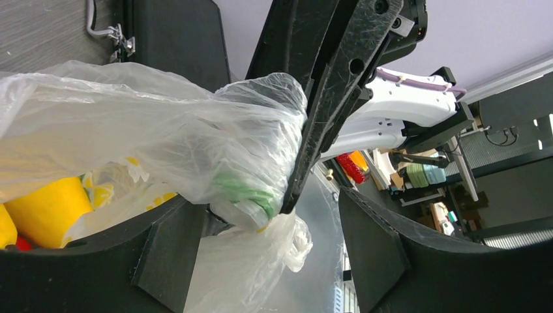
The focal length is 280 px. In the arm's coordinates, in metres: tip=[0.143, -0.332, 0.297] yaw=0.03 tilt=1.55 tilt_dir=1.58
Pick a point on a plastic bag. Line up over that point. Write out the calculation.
Plastic bag: at (225, 130)
Going straight down, the gripper lands at: (61, 281)
Error right in the image ≈ -0.047 m, after correcting for the viewing angle (in raw pixels, the point is right of the landing spot)
Error up in the image ≈ -0.001 m
Image right, in the arm's axes = (cos(yaw), sin(yaw)) = (cos(0.03), sin(0.03)) = (1.000, 0.030)
Image up, in the arm's axes = (-sin(yaw), cos(yaw)) = (-0.030, 1.000)
Move = error right × image right + error up × image up = -0.047 × (1.000, 0.030) + (-0.001) × (-0.030, 1.000) = (-0.047, -0.002) m
New position = tip + move = (0.143, -0.332) + (-0.047, -0.002) = (0.096, -0.334) m
Distance to move = √((-0.047)² + (-0.002)²) = 0.047 m
Lined up before the move (within 0.02 m)? 0.047 ≥ 0.02, so no
